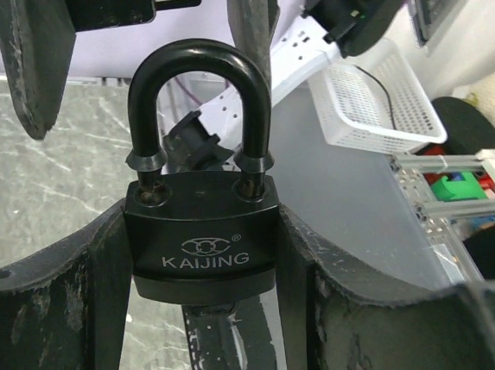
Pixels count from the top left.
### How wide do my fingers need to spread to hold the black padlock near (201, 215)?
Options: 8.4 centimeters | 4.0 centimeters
4.0 centimeters

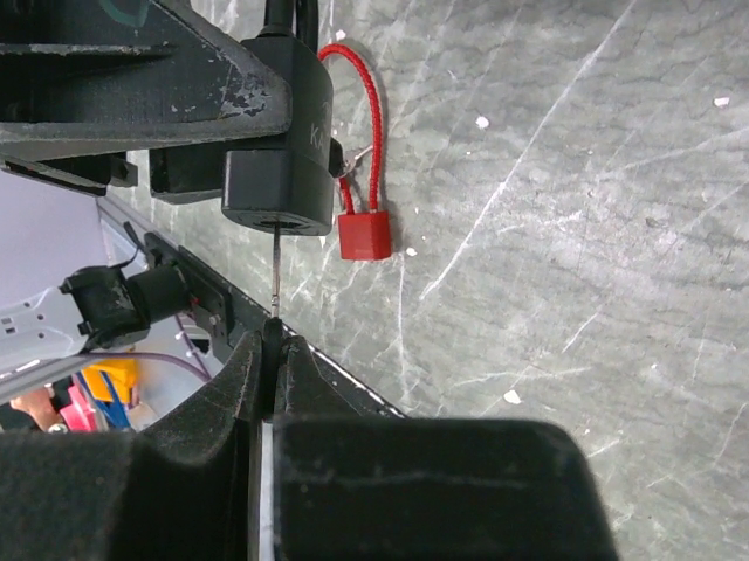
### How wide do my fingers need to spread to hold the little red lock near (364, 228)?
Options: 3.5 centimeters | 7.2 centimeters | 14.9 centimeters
3.5 centimeters

